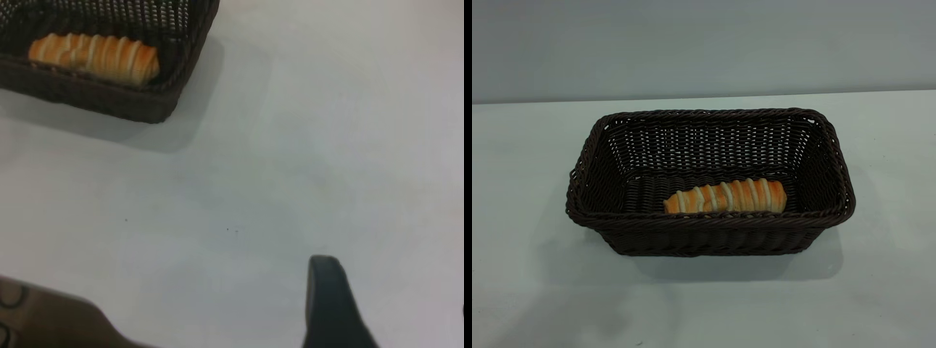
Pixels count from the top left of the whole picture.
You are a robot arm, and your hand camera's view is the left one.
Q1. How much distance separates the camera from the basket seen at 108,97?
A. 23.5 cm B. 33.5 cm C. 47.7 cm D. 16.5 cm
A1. C

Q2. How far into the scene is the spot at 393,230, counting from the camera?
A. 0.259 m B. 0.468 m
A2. B

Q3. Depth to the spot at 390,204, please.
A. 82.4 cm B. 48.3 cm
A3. B

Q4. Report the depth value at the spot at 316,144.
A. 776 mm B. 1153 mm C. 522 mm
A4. C

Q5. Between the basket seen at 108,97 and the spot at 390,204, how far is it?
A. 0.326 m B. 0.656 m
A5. A

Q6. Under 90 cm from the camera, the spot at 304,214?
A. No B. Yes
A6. B

